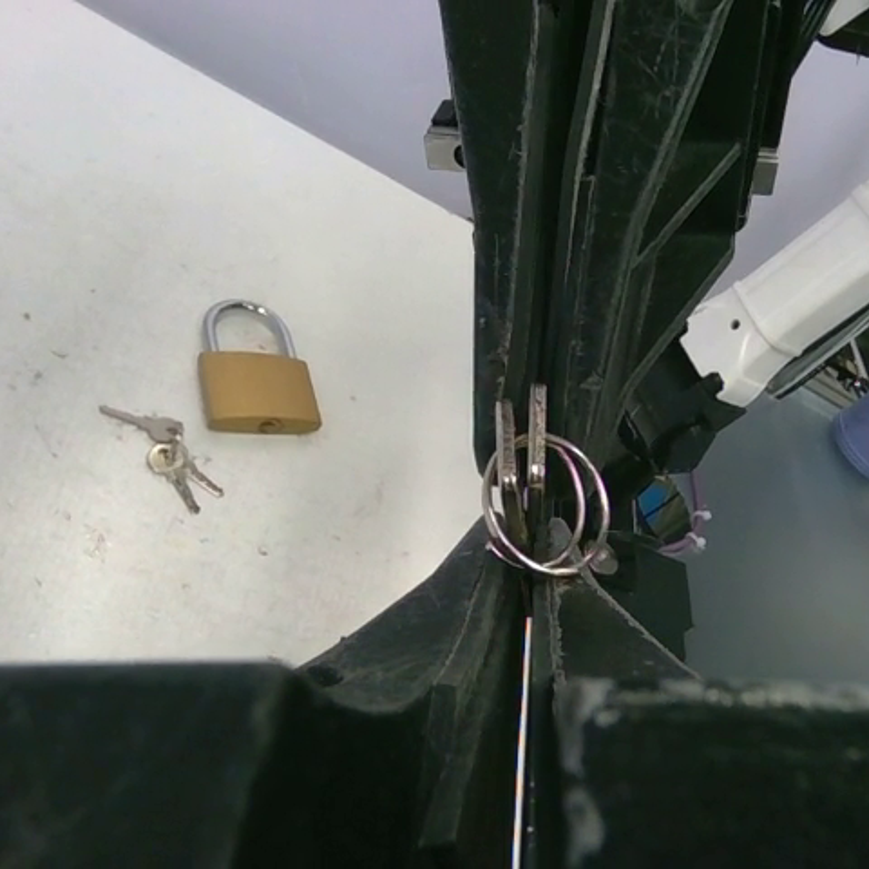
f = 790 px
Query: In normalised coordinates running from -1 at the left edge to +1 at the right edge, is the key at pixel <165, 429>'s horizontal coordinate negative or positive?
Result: negative
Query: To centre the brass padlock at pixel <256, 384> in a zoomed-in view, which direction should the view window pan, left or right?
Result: left
